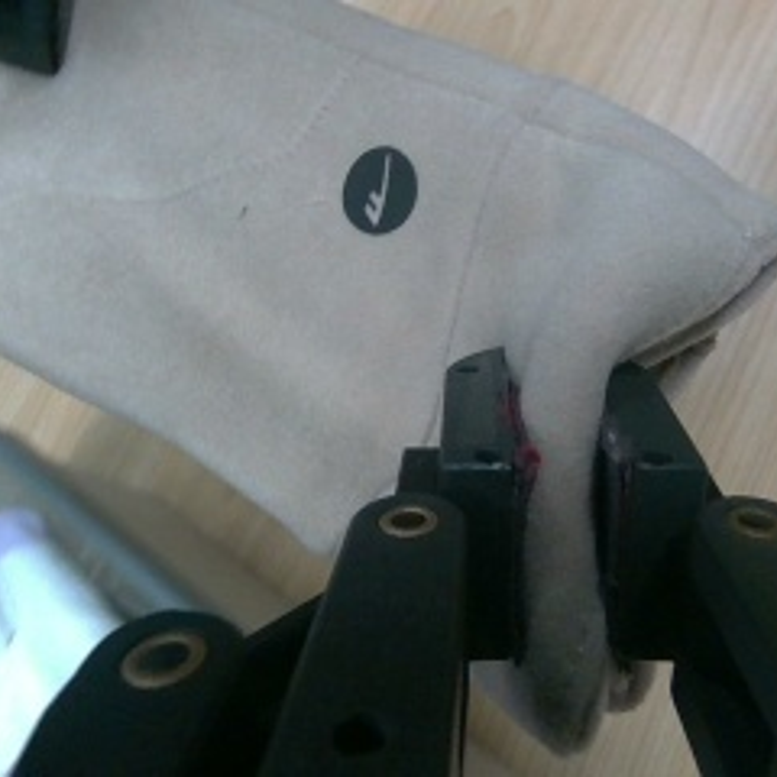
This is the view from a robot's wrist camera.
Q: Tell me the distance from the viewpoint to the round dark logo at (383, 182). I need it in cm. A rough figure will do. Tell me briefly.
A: The camera is separated from the round dark logo at (383, 182) by 13 cm.
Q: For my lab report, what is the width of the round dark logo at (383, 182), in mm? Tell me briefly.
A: Side to side, the width of the round dark logo at (383, 182) is about 14 mm.
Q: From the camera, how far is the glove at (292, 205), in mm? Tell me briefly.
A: The glove at (292, 205) is at a depth of 135 mm.
